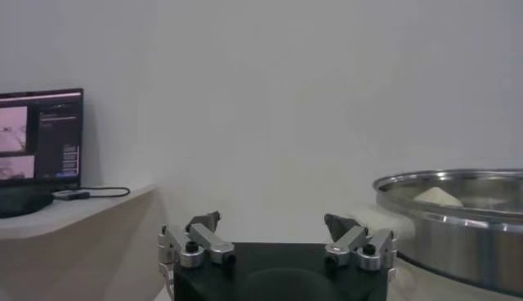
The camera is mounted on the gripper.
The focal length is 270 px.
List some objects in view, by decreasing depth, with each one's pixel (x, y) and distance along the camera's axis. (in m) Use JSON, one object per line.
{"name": "black laptop", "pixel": [41, 132], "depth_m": 0.691}
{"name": "black round object", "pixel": [19, 202], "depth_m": 0.439}
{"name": "stainless steel pot", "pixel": [480, 243], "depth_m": 0.244}

